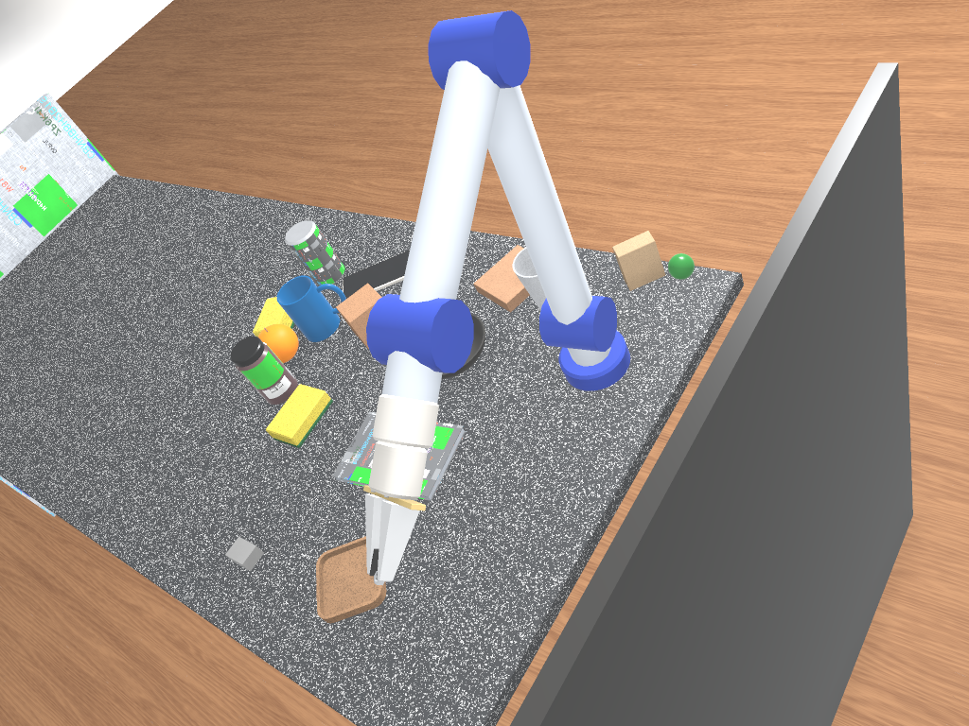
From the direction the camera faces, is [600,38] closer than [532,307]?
No

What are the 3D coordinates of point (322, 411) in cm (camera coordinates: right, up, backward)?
(-27.2, -8.2, -140.7)

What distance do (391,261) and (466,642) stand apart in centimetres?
79.5

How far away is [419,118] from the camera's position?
3.192m

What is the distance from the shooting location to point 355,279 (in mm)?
1611

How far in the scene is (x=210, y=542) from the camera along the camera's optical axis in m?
1.319

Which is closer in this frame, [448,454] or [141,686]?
[448,454]

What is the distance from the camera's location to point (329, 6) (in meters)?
4.298

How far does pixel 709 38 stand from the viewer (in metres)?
2.801

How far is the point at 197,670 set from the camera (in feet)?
6.323

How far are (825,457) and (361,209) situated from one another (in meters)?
2.203

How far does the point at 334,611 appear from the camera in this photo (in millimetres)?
1143

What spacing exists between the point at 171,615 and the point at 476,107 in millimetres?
1661

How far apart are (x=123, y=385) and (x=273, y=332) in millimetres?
412

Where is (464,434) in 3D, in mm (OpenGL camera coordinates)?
(-31, -107, -1262)

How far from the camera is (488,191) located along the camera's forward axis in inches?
106.82
